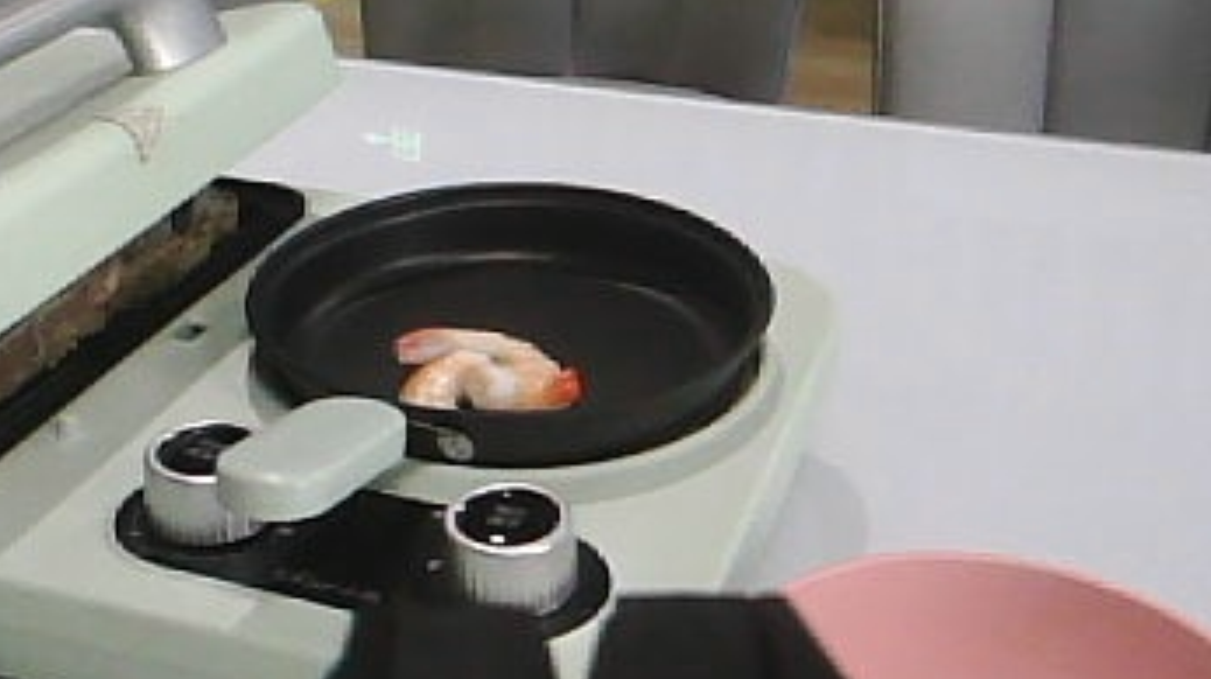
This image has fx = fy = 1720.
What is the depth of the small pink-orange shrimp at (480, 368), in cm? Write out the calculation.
Real span ≈ 5.0 cm
Opposite edges: (410, 365), (577, 374)
Apparent span = √((577 - 410)² + (374 - 365)²) = 167 px
Depth = focal length · real span / apparent span = 1720 · 5.0 / 167 = 51.5 cm
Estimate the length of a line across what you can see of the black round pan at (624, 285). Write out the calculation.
Real span ≈ 15.6 cm
Opposite edges: (250, 323), (764, 323)
Apparent span = 764 - 250 = 514 px
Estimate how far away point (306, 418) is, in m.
0.430
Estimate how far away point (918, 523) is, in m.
0.561
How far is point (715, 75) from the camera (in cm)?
180.3
